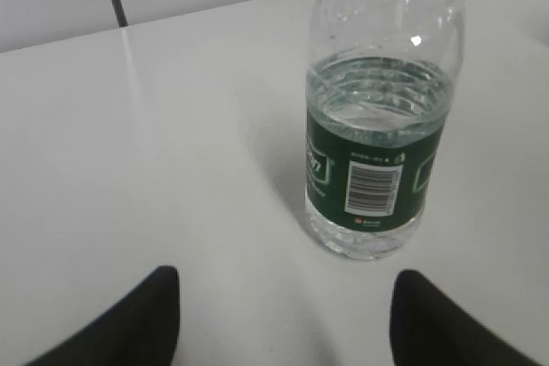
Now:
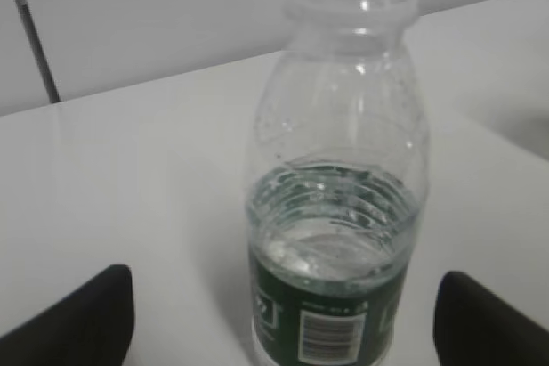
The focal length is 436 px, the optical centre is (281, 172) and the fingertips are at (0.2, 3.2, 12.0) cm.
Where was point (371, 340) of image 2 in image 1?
[406, 197]
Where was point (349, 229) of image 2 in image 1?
[392, 112]
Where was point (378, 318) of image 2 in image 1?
[412, 176]
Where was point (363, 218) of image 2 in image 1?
[405, 103]
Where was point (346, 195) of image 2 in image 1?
[391, 79]
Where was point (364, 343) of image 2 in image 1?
[399, 197]
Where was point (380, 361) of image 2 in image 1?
[412, 222]
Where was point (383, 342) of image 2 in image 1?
[416, 204]
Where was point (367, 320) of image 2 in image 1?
[403, 173]
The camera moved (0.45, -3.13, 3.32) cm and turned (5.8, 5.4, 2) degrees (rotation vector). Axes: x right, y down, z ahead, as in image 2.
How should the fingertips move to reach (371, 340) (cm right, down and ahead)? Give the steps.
Same point in image 1: (406, 197)
Lens distortion: small
Without the rotation = (406, 197) rotated by (-5.8, -5.4, -2) degrees = (365, 237)
Parallax in y = 237 - 340 = -103 px
Pixels from centre = 237 - 172 = 65 px
Depth = (focal length * move down - pixels from centre * move ahead) / parallax = (436 * (-3.13) - 65 * 3.32) / (-103) = (-1364.68 - 215.8) / (-103) = -1580.48 / (-103) = 15.3 cm
Right of the camera = (x - centre x) * depth / focal length = (371 - 281) * 15.3 / 436 = 3.2 cm
Down from the camera = (y - centre y) * depth / focal length = (340 - 172) * 15.3 / 436 = 5.9 cm
Offset = (right, down, depth) - fingertips = (3.2, 5.9, 15.3) - (0.2, 3.2, 12.0) = (3.0, 2.7, 3.3) cm
Is that point where the fingertips would close? no
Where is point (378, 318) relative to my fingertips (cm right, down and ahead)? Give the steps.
Same point in image 1: (412, 176)
Lens distortion: small
Without the rotation = (412, 176) rotated by (-5.8, -5.4, -2) degrees = (370, 216)
Parallax in y = 216 - 318 = -102 px
Pixels from centre = 216 - 172 = 44 px
Depth = (focal length * move down - pixels from centre * move ahead) / parallax = (436 * (-3.13) - 44 * 3.32) / (-102) = (-1364.68 - 146.08) / (-102) = -1510.76 / (-102) = 14.8 cm
Right of the camera = (x - centre x) * depth / focal length = (378 - 281) * 14.8 / 436 = 3.3 cm
Down from the camera = (y - centre y) * depth / focal length = (318 - 172) * 14.8 / 436 = 5.0 cm
Offset = (right, down, depth) - fingertips = (3.3, 5.0, 14.8) - (0.2, 3.2, 12.0) = (3.1, 1.8, 2.8) cm
Is that point where the fingertips would close? no
